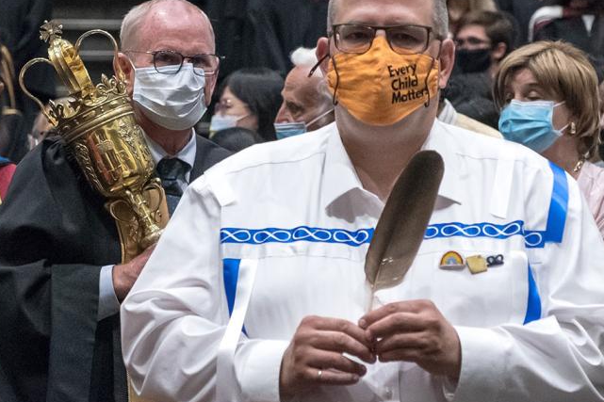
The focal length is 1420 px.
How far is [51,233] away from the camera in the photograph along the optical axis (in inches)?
172

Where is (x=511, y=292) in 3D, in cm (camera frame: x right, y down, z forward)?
(45, 19, 304)

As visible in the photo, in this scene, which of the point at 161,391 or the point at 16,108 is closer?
the point at 161,391

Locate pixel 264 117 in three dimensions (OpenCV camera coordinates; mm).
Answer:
(-202, -450, 7638)

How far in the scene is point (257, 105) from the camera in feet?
25.1

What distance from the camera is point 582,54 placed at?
5406mm

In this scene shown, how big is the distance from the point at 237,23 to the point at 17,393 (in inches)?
272

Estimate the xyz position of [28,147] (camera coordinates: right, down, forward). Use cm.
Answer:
(-153, -30, 793)

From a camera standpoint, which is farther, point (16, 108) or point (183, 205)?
point (16, 108)

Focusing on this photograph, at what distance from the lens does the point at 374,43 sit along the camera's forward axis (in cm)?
328

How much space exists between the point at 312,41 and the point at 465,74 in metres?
2.53

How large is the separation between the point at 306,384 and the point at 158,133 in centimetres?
196

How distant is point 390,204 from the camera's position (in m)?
2.93

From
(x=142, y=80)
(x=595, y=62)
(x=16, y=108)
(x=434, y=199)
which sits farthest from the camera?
(x=16, y=108)

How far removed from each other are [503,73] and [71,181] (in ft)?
5.94

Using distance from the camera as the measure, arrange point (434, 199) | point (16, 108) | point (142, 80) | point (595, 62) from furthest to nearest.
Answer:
point (16, 108) → point (595, 62) → point (142, 80) → point (434, 199)

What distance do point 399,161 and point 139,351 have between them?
0.74 meters

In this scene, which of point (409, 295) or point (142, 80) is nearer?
point (409, 295)

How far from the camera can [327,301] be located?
10.1ft

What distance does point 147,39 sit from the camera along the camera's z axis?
4.74m

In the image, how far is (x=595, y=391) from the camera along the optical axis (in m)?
3.01

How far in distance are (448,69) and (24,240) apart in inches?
62.7

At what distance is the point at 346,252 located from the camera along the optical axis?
312 centimetres
